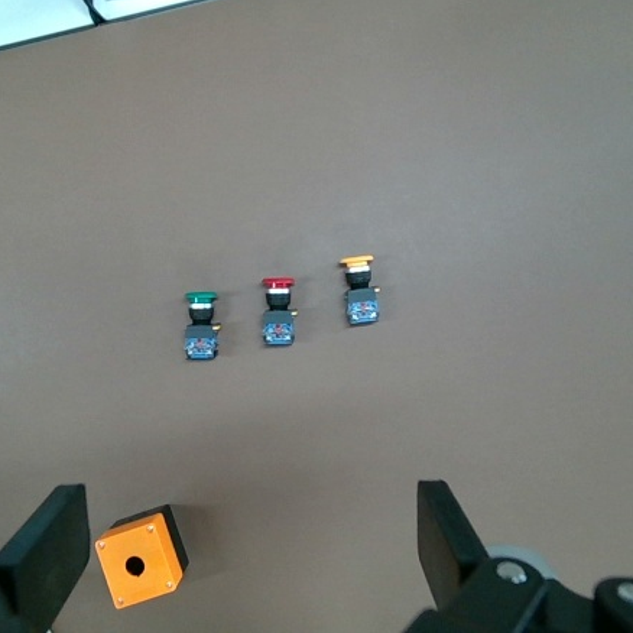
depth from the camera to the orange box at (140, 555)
61.1 cm.
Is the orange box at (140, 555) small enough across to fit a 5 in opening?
Yes.
